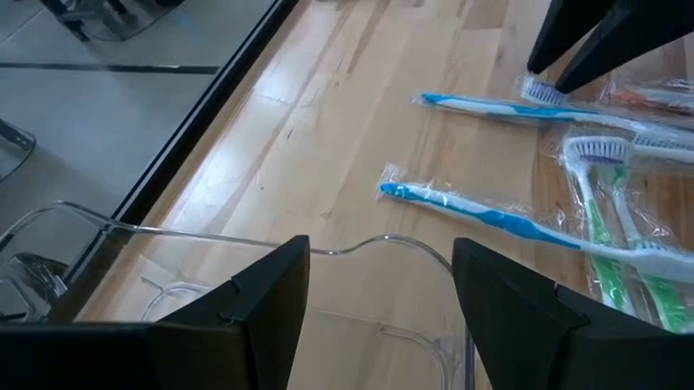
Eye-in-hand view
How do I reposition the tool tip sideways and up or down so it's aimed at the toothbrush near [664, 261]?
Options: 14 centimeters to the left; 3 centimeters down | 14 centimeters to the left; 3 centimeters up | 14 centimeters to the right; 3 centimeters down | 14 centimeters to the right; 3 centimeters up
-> 14 centimeters to the right; 3 centimeters down
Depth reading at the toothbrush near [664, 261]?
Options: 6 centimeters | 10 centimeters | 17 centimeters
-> 17 centimeters
